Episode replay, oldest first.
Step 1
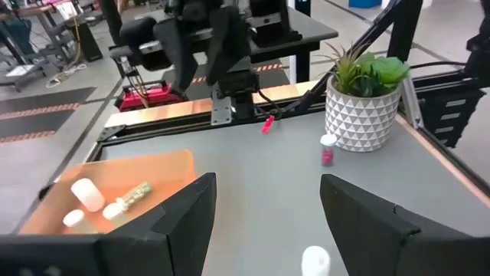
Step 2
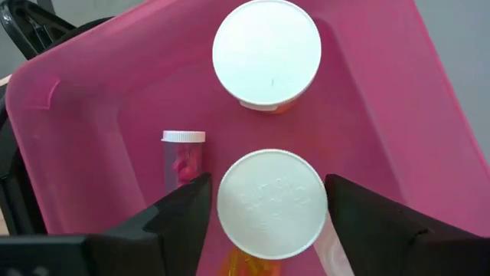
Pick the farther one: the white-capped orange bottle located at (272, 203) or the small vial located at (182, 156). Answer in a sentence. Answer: The small vial is the more distant one.
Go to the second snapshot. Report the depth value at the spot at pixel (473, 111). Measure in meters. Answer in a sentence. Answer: I'd estimate 0.151 m.
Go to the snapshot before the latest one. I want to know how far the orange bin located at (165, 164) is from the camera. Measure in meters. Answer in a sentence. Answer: Its depth is about 0.481 m.
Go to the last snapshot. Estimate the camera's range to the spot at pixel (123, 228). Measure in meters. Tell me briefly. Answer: About 0.060 m.
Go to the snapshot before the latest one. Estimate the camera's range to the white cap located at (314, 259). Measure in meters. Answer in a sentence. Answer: Its depth is about 0.288 m.
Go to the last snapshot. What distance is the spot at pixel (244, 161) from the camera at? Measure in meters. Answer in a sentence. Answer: That's 0.098 m.
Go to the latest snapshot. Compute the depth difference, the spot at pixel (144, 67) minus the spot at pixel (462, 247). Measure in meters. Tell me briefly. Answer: 0.117 m more distance.
